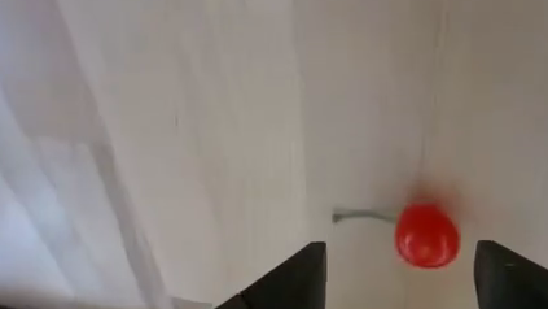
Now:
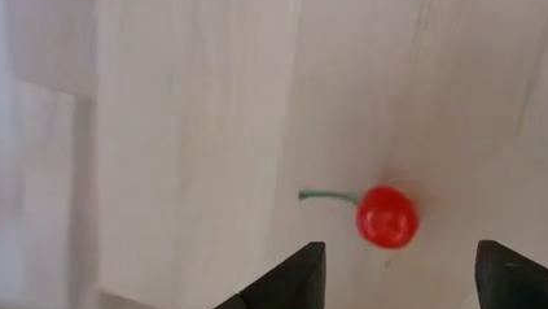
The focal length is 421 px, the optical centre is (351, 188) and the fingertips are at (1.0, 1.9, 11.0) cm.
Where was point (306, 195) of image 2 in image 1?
[341, 216]
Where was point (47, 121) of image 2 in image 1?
[72, 169]
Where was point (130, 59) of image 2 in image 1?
[130, 107]
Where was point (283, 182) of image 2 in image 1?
[313, 203]
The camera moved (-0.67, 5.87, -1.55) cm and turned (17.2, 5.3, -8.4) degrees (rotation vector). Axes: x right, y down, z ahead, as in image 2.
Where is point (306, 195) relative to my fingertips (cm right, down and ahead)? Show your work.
In image 1: (341, 216)
Lens distortion: small
Corrected for the turn = (341, 216) rotated by (-17.2, -5.3, 8.4) degrees = (286, 345)
Shift in y = 345 - 195 = 150 px
Pixels from centre = 345 - 188 = 157 px
Depth = (focal length * move down - pixels from centre * move ahead) / shift = (421 * 5.87 - 157 * (-1.55)) / 150 = (2471.27 - (-243.35)) / 150 = 2714.62 / 150 = 18.1 cm
Right of the camera = (x - centre x) * depth / focal length = (306 - 351) * 18.1 / 421 = -1.9 cm
Down from the camera = (y - centre y) * depth / focal length = (195 - 188) * 18.1 / 421 = 0.3 cm
From the fingertips = (right, down, depth) - fingertips = (-1.9, 0.3, 18.1) - (1.0, 1.9, 11.0) = (-2.9, -1.6, 7.1) cm
Between the fingers? no
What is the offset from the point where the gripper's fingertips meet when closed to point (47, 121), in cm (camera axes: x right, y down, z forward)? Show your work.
In image 1: (72, 169)
Lens distortion: small
Corrected for the turn = (72, 169) rotated by (-17.2, -5.3, 8.4) degrees = (3, 252)
Shift in y = 252 - 121 = 131 px
Pixels from centre = 252 - 188 = 64 px
Depth = (focal length * move down - pixels from centre * move ahead) / shift = (421 * 5.87 - 64 * (-1.55)) / 131 = (2471.27 - (-99.2)) / 131 = 2570.47 / 131 = 19.6 cm
Right of the camera = (x - centre x) * depth / focal length = (47 - 351) * 19.6 / 421 = -14.2 cm
Down from the camera = (y - centre y) * depth / focal length = (121 - 188) * 19.6 / 421 = -3.1 cm
From the fingertips = (right, down, depth) - fingertips = (-14.2, -3.1, 19.6) - (1.0, 1.9, 11.0) = (-15.2, -5.0, 8.6) cm
Between the fingers? no
